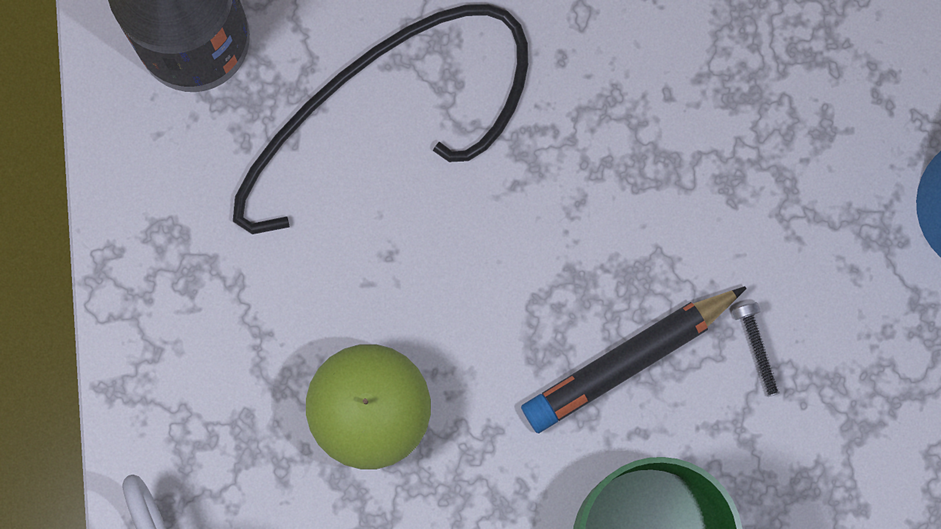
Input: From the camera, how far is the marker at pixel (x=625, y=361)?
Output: The range from the camera to the marker at pixel (x=625, y=361) is 1.30 m.
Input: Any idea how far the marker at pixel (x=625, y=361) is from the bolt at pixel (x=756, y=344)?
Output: The vector from the marker at pixel (x=625, y=361) to the bolt at pixel (x=756, y=344) has a length of 0.07 m.
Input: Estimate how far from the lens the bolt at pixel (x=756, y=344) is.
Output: The bolt at pixel (x=756, y=344) sits 1.30 m from the camera.
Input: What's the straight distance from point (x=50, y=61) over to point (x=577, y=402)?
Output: The distance separating point (x=50, y=61) and point (x=577, y=402) is roughly 0.99 m.
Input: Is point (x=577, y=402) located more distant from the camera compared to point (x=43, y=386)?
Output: no
